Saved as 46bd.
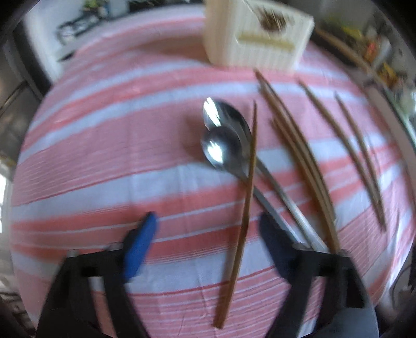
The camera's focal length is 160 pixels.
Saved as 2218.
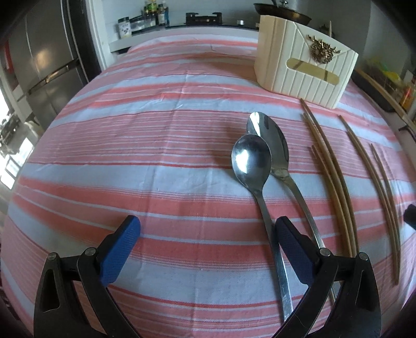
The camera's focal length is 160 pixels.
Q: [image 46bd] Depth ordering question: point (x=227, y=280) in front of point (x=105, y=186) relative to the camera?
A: Yes.
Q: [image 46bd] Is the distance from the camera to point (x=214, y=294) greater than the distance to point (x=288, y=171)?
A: No.
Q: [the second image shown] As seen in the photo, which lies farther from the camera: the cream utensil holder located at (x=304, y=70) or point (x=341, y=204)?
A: The cream utensil holder located at (x=304, y=70).
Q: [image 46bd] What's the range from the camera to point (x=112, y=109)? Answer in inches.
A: 7.0 inches.
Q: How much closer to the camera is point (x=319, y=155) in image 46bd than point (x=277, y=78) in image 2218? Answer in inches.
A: 1.4 inches.
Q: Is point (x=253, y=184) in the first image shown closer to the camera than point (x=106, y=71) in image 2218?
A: Yes.
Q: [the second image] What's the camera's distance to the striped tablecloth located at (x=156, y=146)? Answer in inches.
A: 6.0 inches.
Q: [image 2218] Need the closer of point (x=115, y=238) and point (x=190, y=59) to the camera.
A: Point (x=115, y=238).
